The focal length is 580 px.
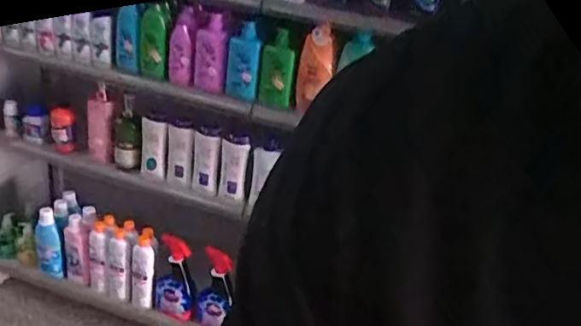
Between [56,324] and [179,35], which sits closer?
[56,324]

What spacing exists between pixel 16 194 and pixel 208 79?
880mm

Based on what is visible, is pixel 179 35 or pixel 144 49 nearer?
pixel 179 35

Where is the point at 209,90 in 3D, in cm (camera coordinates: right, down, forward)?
(-24.2, -21.6, 173.1)

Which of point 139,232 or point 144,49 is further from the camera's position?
point 144,49

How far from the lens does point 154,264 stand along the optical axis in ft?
6.046

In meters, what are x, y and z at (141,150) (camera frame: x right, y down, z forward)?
(-0.505, -0.042, 1.958)

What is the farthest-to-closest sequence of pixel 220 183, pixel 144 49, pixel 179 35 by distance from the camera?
pixel 144 49 → pixel 179 35 → pixel 220 183

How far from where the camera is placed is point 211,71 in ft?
5.681

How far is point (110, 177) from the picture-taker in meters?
1.726

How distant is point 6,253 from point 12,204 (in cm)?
20.8

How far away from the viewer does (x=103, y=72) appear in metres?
1.831

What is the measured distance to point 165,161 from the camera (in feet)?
6.681

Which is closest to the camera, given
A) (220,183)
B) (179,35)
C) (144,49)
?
(220,183)

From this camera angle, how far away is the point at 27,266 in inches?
77.66

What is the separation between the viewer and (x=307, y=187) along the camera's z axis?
0.957 ft

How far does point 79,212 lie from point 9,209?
35.8 centimetres

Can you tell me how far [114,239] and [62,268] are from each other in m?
0.250

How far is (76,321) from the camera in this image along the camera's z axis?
1934 millimetres

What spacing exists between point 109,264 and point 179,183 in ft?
1.122

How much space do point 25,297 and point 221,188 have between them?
791 millimetres

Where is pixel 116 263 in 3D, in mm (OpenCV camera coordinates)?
(-558, 322, 1857)

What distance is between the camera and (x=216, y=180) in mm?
1831
